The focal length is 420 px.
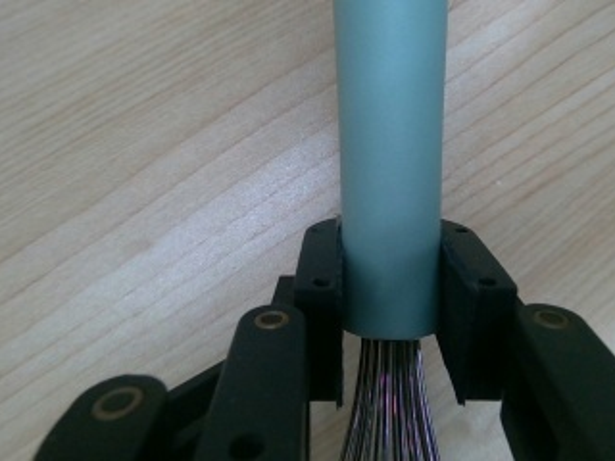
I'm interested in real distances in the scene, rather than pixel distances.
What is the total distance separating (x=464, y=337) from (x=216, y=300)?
3.25 inches

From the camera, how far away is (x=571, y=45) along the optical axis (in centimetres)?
13.0

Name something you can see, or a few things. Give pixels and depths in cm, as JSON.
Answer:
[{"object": "pale teal cylindrical whisk handle", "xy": [391, 156], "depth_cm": 8.0}]

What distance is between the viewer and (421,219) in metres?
0.083

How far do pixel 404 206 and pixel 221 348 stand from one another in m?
0.082

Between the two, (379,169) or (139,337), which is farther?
(139,337)

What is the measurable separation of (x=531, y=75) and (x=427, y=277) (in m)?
0.089

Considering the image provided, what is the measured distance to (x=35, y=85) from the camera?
142 millimetres

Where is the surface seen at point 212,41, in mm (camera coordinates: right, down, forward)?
(-31, -61, 138)

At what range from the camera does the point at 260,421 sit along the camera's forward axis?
5.1 cm

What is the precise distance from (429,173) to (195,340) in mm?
92

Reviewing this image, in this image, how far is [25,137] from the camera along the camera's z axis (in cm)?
14.1

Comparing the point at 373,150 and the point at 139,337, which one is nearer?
the point at 373,150

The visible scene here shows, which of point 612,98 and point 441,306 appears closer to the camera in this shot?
point 441,306

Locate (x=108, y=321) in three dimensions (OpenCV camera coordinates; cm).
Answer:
(-6.3, 2.9, 13.7)

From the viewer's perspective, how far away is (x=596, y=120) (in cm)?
12.8

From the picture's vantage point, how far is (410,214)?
8.2 cm

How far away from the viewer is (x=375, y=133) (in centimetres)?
8.0
